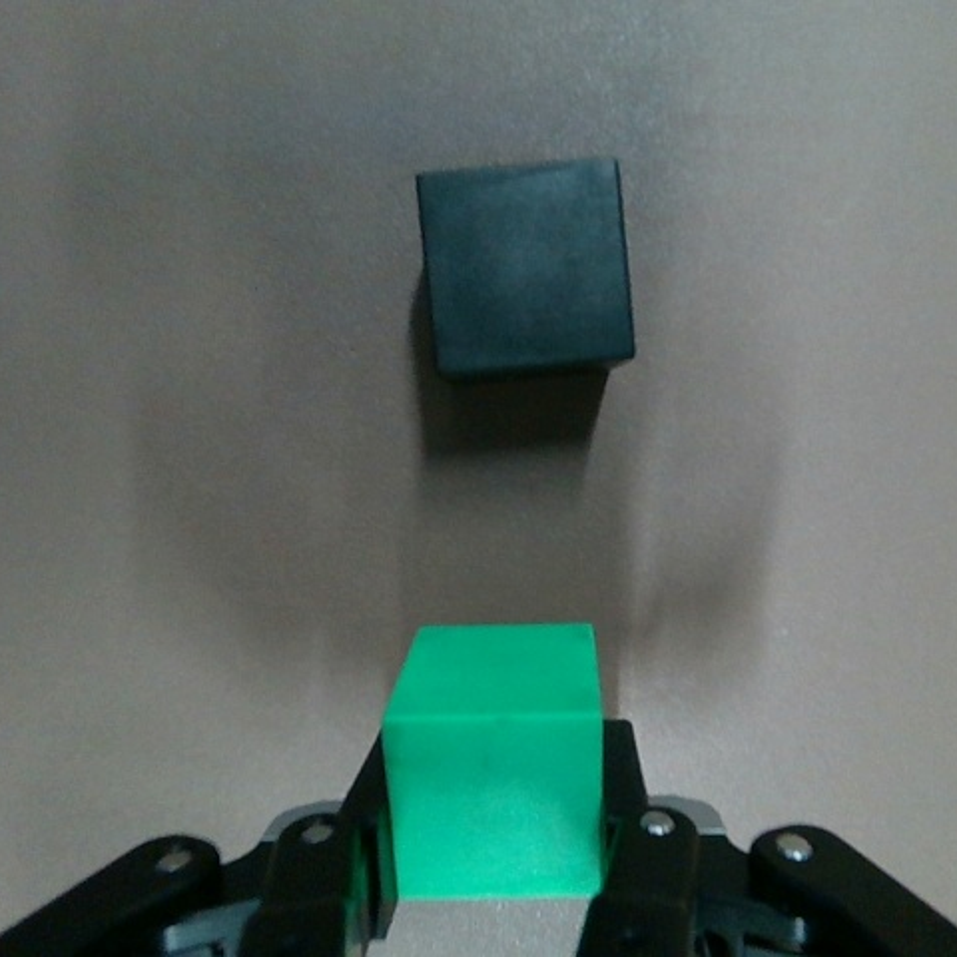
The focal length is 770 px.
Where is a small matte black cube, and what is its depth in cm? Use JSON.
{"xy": [523, 240], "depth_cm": 13.0}
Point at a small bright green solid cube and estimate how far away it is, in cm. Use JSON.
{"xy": [493, 718], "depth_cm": 11.9}
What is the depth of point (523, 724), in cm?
11.9
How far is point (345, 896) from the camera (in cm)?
9.6
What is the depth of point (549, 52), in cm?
16.5
